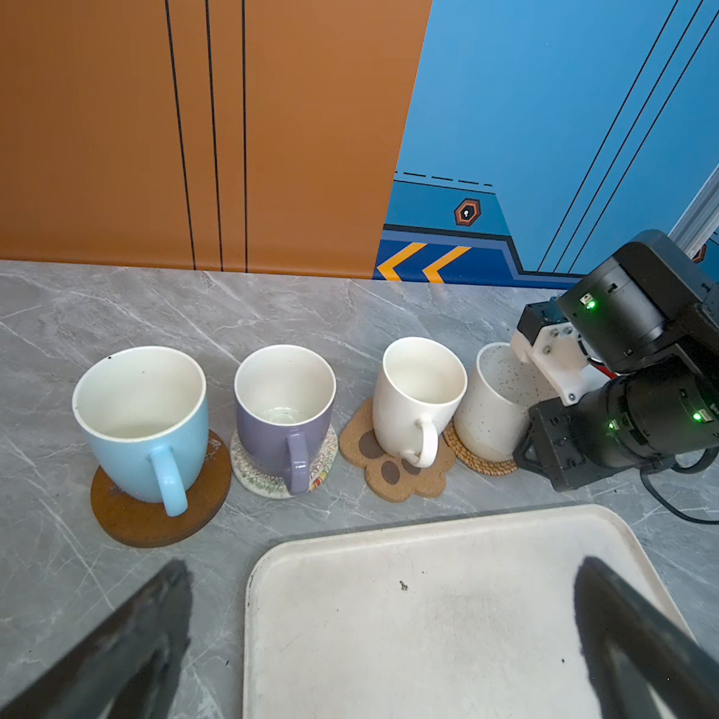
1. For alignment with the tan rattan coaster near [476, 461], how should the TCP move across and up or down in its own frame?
In the gripper's frame, pointing the fingers straight at the tan rattan coaster near [476, 461] calls for a shift of 10.6 cm to the right and 21.6 cm down.
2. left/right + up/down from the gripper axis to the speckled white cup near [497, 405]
In the gripper frame, pointing the fingers straight at the speckled white cup near [497, 405] calls for a shift of 11.2 cm to the right and 12.9 cm down.
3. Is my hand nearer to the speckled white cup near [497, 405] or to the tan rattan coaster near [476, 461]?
Closer one's the speckled white cup.
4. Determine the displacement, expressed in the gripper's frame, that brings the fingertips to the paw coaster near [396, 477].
Measured from the fingertips in the gripper's own frame, the paw coaster near [396, 477] lies 1.6 cm to the right, 20.3 cm down and 25.3 cm forward.
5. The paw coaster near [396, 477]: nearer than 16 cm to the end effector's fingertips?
no
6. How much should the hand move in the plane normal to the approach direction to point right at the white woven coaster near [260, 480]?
The gripper should go 11.3 cm to the left and 18.2 cm down.
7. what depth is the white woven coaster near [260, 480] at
37.8 cm from the camera.
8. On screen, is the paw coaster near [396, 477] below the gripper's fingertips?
No.
